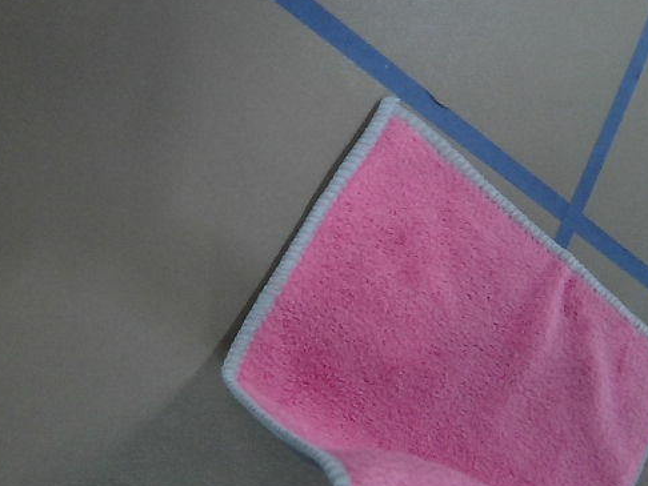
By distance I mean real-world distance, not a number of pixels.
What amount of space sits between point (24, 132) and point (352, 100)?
0.123 metres

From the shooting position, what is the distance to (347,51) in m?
0.246

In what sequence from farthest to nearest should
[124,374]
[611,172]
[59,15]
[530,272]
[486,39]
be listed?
[611,172], [530,272], [486,39], [124,374], [59,15]

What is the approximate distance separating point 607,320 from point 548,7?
0.529 feet

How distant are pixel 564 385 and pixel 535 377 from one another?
0.022 m

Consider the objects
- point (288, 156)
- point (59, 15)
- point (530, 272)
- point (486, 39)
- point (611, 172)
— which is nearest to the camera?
point (59, 15)

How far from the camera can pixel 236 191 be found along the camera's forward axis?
0.231 meters

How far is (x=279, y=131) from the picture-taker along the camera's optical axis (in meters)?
0.237

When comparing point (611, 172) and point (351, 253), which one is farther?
point (611, 172)

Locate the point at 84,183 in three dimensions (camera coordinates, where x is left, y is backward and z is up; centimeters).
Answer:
(8.1, -20.6, 2.0)

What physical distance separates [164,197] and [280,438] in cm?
10.6

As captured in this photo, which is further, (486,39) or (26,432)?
(486,39)

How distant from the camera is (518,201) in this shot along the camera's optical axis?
0.966ft

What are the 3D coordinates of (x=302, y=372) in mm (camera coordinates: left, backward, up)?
(9, -248, -51)

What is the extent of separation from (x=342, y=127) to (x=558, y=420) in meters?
0.186

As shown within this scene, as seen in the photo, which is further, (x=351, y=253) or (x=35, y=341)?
(x=351, y=253)

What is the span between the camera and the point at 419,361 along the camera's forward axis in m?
0.273

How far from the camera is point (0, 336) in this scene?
0.199m

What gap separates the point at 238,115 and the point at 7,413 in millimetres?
130

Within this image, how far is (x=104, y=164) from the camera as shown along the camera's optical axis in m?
0.209

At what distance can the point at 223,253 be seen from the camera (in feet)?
0.758

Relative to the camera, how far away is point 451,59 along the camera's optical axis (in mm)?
270

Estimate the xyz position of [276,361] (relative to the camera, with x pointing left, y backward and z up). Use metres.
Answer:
(0.019, -0.243, -0.046)
